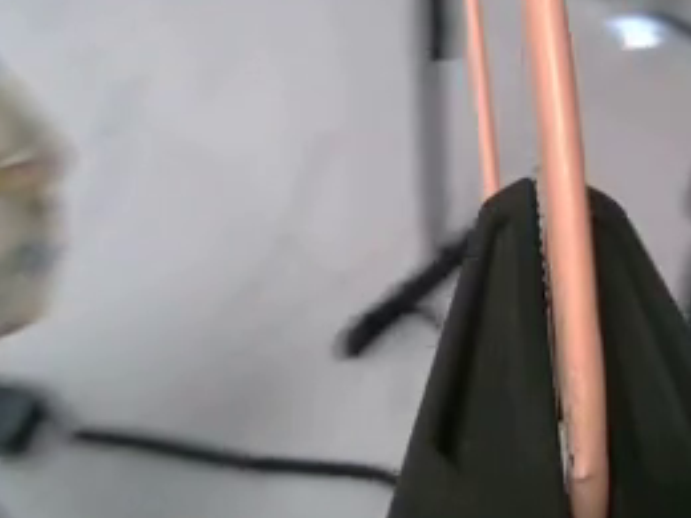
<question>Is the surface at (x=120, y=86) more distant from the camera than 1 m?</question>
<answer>yes</answer>
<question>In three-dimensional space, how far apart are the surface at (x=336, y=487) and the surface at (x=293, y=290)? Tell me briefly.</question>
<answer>It comes to 0.34 m.</answer>
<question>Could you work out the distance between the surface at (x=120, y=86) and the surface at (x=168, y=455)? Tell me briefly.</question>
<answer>approx 0.79 m</answer>
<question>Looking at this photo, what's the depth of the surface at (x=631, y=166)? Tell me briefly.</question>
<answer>Around 1.50 m.</answer>
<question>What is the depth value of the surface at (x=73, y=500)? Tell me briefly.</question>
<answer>The depth is 1.24 m.</answer>
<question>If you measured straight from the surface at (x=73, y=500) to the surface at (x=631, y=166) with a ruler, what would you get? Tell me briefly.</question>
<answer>About 1.04 m, straight-line.</answer>
